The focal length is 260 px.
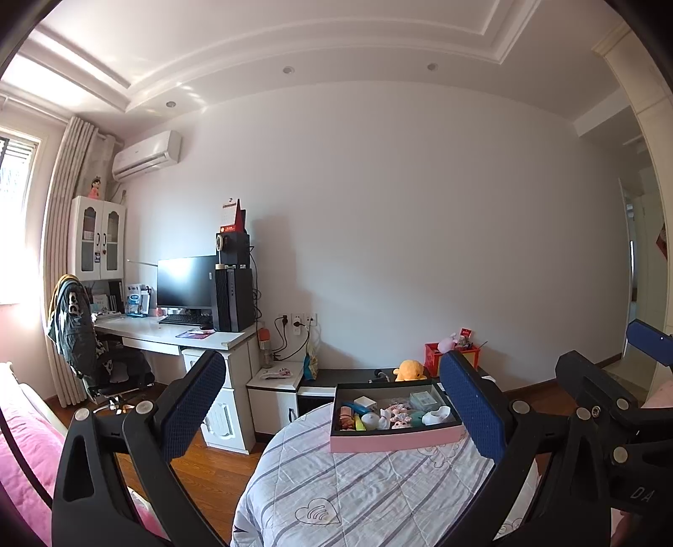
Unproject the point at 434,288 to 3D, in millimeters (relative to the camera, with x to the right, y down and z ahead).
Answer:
(694, 80, 1635)

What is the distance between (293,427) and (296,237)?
1.330m

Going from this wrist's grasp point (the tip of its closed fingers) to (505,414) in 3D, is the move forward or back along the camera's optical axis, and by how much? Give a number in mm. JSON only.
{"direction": "back", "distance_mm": 68}

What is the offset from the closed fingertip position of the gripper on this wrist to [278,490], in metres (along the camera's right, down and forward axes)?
(-0.090, 0.333, 0.196)

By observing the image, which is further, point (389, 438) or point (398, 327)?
point (398, 327)

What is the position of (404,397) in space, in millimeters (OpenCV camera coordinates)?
(209, 344, 659)

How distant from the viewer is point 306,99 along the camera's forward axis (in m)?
1.694

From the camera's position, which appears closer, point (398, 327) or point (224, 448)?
point (224, 448)

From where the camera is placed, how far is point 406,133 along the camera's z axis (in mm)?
1638

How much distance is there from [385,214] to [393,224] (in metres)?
0.082

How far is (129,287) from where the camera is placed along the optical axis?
5.987 ft

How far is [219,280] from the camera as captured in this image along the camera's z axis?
1385mm

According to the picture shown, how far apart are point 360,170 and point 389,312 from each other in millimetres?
978

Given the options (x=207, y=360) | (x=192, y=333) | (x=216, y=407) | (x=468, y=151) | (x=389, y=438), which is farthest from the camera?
(x=468, y=151)

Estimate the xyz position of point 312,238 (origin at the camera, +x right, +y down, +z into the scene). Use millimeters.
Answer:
(-120, -254, 1701)

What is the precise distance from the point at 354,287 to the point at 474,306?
0.863 metres

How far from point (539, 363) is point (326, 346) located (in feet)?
5.915

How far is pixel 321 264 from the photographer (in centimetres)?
169.6

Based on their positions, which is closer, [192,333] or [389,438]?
[389,438]

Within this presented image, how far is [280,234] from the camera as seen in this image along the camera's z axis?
171.8 centimetres

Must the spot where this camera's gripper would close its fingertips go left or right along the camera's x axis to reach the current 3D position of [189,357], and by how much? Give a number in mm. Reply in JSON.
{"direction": "left", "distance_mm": 764}

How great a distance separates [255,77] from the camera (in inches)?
58.90

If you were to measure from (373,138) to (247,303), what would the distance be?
1.428m

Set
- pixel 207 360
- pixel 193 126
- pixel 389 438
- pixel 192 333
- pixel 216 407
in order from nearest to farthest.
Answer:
pixel 207 360
pixel 389 438
pixel 216 407
pixel 192 333
pixel 193 126

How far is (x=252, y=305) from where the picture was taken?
5.351 feet

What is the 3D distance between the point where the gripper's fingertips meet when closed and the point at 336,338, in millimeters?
1604

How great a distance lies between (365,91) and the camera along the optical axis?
1.652m
